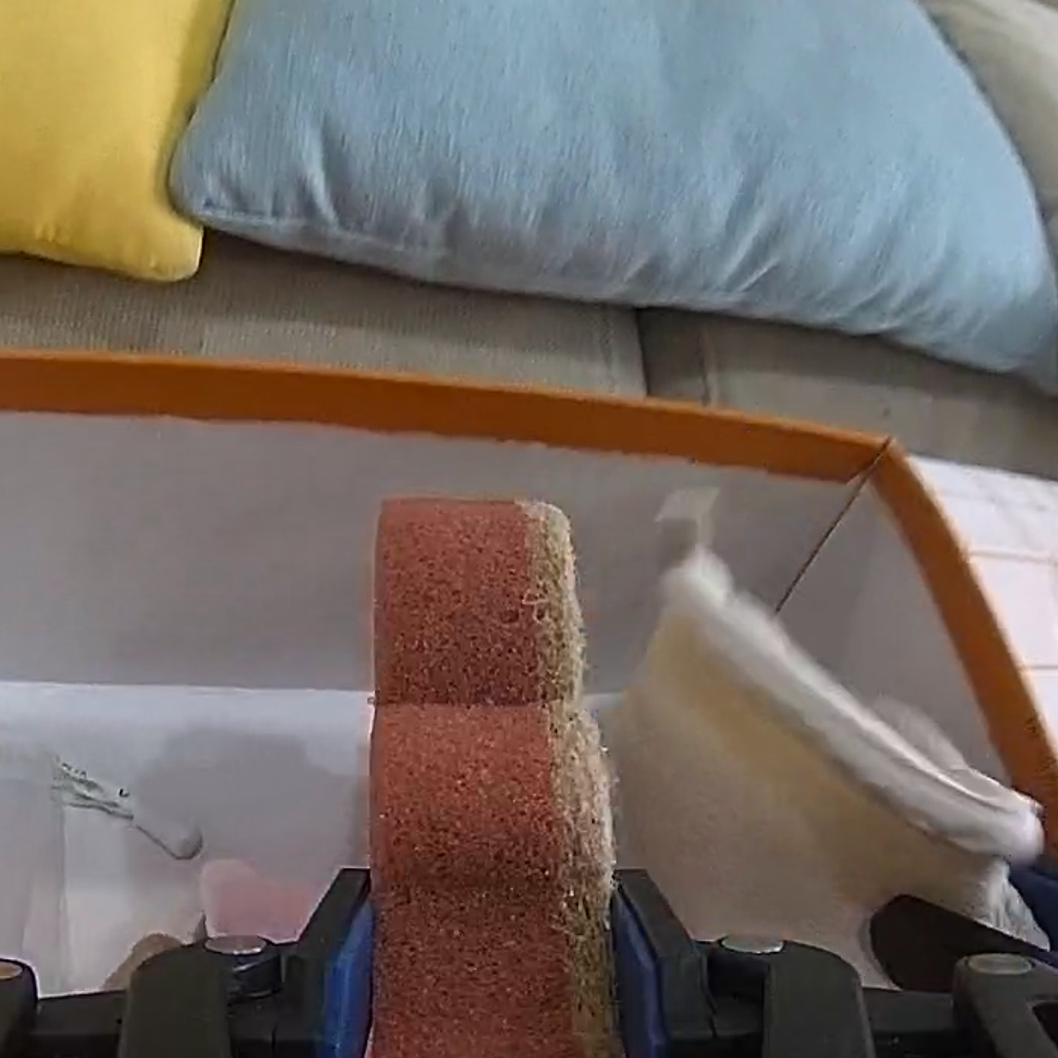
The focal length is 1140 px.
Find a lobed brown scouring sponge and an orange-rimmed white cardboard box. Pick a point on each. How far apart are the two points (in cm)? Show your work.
Lobed brown scouring sponge: pixel (484, 832), depth: about 13.7 cm
Orange-rimmed white cardboard box: pixel (257, 407), depth: about 22.7 cm
Offset across the image: about 8.6 cm
Depth offset = 22.7 - 13.7 = 9.0 cm
Straight-line distance = sqrt(offset across the image^2 + depth offset^2) = sqrt(8.6^2 + 9.0^2) = 12.4 cm
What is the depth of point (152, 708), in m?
0.291
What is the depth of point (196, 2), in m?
0.390
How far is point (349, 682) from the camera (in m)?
0.309
